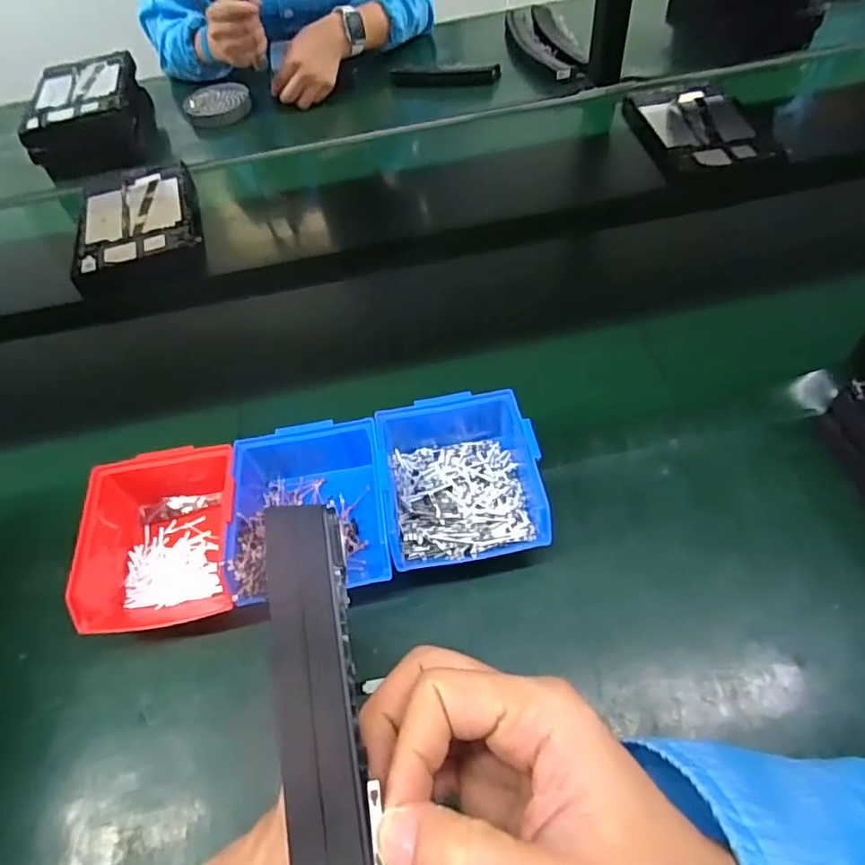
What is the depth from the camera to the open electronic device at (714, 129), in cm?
83.4
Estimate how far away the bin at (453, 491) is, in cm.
47.8
